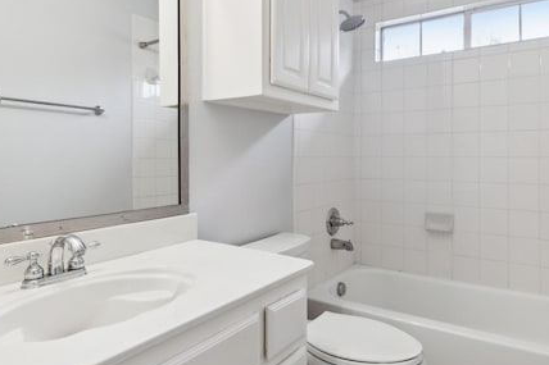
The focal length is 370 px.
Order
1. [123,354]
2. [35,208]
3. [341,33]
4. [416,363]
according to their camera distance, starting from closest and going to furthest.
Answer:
1. [123,354]
2. [35,208]
3. [416,363]
4. [341,33]

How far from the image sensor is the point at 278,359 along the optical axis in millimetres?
977

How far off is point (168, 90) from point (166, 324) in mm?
913

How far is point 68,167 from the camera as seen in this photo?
1.09 metres

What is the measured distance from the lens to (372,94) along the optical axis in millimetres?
2528

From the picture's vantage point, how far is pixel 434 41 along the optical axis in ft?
7.70

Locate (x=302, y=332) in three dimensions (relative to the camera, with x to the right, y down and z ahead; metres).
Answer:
(0.08, 0.42, 1.05)

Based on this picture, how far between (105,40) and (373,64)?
73.2 inches

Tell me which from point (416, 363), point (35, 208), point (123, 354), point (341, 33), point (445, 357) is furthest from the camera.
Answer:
point (341, 33)

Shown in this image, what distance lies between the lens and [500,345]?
1550 millimetres

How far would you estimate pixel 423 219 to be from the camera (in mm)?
2381

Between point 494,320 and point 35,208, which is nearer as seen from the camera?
point 35,208

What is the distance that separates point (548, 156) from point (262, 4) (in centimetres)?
179

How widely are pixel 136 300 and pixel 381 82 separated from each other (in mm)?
2121

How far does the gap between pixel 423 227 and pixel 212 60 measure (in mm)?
1730

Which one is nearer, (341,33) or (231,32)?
(231,32)

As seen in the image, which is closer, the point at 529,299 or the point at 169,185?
the point at 169,185

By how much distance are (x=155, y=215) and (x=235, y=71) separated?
597 mm

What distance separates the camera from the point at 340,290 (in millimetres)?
2265

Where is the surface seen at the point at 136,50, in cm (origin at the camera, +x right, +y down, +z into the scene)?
(-47, -45, 125)

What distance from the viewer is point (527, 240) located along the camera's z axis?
206 centimetres

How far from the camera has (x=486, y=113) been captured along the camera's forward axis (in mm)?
2134

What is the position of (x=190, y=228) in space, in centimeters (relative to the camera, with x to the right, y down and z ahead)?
(-31, 17, 139)
